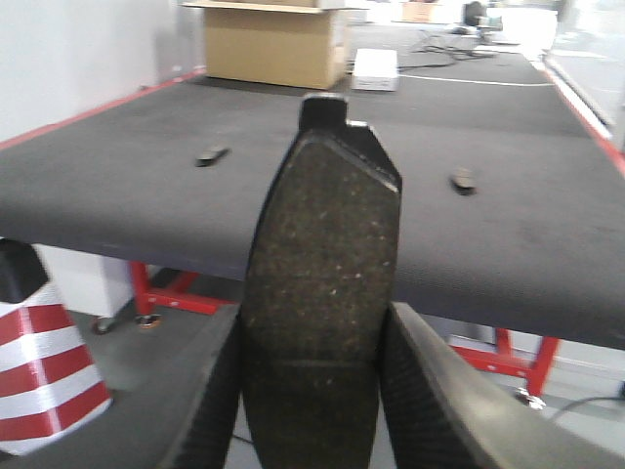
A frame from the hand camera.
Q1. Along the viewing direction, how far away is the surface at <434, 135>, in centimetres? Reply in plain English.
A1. From the lens, the surface at <434, 135> is about 119.0 cm away.

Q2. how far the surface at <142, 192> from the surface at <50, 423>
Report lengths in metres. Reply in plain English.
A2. Taking depth into account, the surface at <142, 192> and the surface at <50, 423> are 0.575 m apart.

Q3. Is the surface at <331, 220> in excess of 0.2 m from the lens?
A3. No.

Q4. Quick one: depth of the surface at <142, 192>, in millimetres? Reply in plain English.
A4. The camera is separated from the surface at <142, 192> by 832 mm.

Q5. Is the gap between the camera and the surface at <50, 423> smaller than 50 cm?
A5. No.

